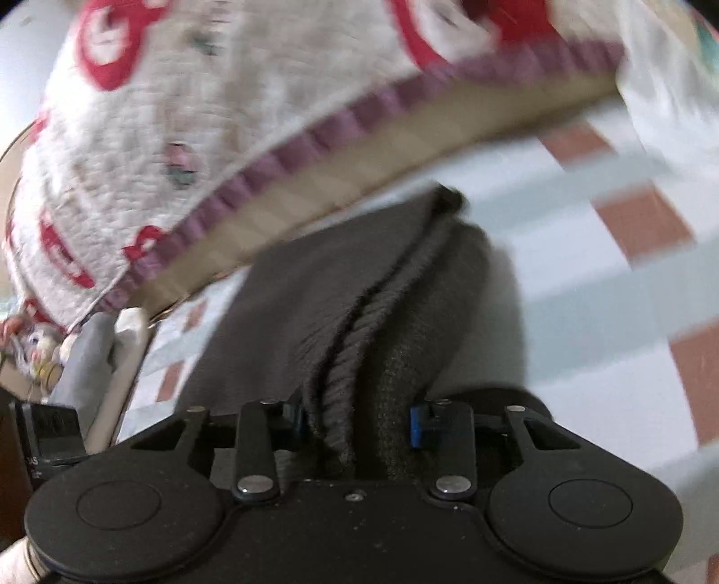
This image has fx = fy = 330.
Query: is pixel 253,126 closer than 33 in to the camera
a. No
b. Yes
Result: b
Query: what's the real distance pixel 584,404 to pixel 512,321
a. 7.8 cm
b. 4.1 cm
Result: a
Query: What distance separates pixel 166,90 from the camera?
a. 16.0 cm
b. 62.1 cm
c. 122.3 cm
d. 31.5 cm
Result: d
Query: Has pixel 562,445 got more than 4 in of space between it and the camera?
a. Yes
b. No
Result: b
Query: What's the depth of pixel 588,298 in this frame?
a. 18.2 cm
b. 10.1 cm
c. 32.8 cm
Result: a
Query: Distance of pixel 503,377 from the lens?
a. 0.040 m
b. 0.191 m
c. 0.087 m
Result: b
